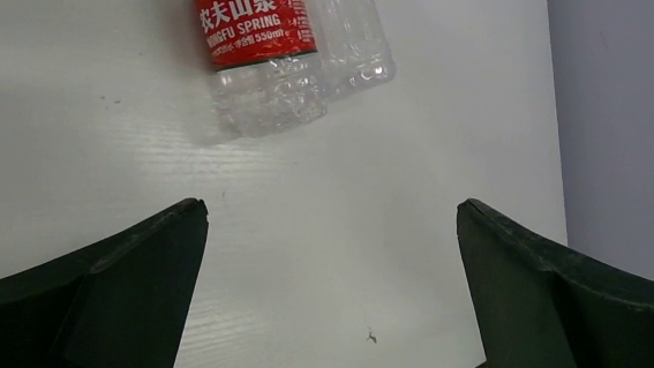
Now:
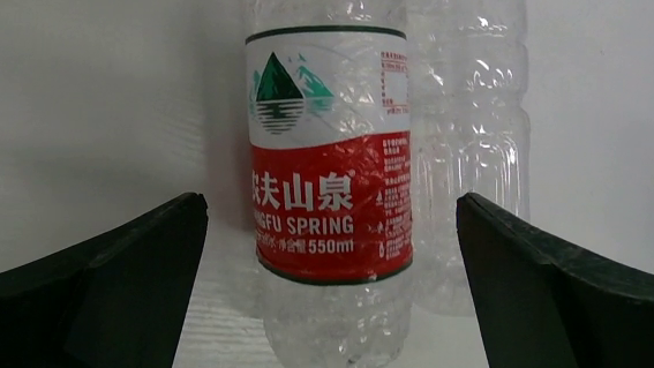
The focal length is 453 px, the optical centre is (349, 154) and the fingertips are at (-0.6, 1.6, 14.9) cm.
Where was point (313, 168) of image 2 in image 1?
out of view
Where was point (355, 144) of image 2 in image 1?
out of view
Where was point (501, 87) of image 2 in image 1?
out of view
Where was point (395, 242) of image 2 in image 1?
[305, 32]
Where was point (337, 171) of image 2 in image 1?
out of view
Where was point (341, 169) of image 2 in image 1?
out of view
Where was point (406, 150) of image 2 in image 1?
out of view
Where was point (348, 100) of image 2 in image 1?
out of view
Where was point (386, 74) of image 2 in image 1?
out of view
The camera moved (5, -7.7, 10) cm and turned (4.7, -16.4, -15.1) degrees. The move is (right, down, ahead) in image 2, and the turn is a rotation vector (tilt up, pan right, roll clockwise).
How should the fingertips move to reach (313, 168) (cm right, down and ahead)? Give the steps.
Match in image 1: out of view, so can't triangulate
Estimated depth ≈ 15.4 cm
Right of the camera = (x - centre x) × depth / focal length = (313 - 349) × 15.4 / 453 = -1.2 cm
Down from the camera = (y - centre y) × depth / focal length = (168 - 154) × 15.4 / 453 = 0.5 cm
From the fingertips = (right, down, depth) - fingertips = (-1.2, 0.5, 15.4) - (-0.6, 1.6, 14.9) = (-0.6, -1.1, 0.5) cm
Between the fingers? maybe
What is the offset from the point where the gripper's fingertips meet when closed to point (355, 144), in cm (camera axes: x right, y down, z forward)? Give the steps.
Match in image 1: out of view, so can't triangulate
Estimated depth ≈ 15.5 cm
Right of the camera = (x - centre x) × depth / focal length = (355 - 349) × 15.5 / 453 = 0.2 cm
Down from the camera = (y - centre y) × depth / focal length = (144 - 154) × 15.5 / 453 = -0.3 cm
From the fingertips = (right, down, depth) - fingertips = (0.2, -0.3, 15.5) - (-0.6, 1.6, 14.9) = (0.8, -1.9, 0.6) cm
Between the fingers? no
